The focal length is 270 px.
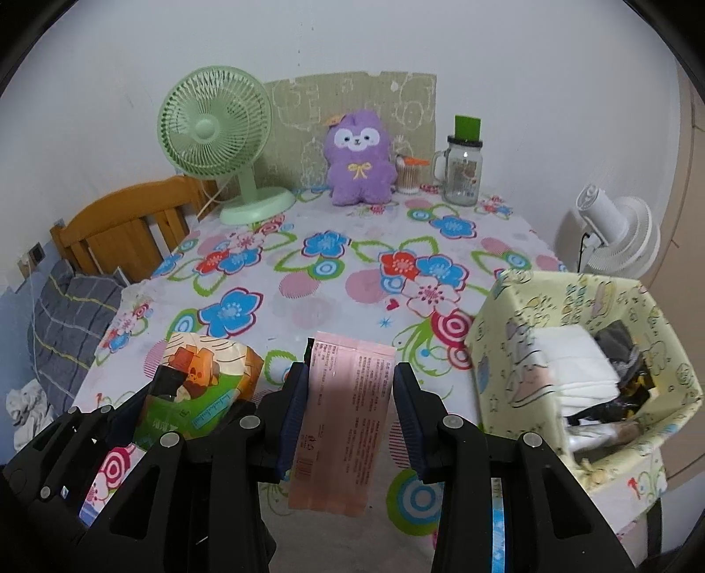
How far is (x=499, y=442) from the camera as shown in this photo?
6.9cm

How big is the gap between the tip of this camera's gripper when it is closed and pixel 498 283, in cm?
12.2

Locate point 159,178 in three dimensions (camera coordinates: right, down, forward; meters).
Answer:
(-0.547, -0.355, 0.577)

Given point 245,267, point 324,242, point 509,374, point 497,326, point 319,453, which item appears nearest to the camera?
point 319,453

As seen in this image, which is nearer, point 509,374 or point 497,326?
point 509,374

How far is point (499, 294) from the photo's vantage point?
0.168 meters

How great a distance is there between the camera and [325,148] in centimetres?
50.5

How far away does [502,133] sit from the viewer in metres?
0.496

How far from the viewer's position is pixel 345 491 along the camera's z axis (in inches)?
4.01

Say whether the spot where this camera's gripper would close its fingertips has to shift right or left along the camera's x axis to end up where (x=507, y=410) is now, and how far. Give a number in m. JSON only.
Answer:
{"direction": "right", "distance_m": 0.096}

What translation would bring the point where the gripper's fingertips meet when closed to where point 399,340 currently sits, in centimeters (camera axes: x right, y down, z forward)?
(4.8, 0.1, 13.4)

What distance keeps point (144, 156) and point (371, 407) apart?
34.02 inches

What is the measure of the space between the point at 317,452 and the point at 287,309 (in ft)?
0.710

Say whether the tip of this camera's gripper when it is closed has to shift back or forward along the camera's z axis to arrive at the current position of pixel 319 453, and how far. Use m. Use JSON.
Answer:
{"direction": "back", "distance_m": 0.023}

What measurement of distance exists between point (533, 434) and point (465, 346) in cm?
19.3

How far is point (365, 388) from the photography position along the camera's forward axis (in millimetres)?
117

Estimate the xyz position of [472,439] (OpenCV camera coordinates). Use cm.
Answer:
(3.6, 4.0, 6.7)

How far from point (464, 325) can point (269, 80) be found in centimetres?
63.5

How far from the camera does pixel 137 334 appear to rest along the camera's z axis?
0.290m

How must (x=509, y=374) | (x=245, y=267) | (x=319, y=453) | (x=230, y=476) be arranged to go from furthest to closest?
(x=245, y=267) → (x=509, y=374) → (x=319, y=453) → (x=230, y=476)

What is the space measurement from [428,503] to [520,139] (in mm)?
757

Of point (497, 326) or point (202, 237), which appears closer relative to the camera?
point (497, 326)

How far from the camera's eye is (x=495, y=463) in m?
0.062

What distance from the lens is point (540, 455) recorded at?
5.5 cm

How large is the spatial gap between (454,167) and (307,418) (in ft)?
1.698

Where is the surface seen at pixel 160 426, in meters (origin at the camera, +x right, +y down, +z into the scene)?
(-0.090, 0.058, 0.095)

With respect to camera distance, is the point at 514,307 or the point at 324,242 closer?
the point at 514,307
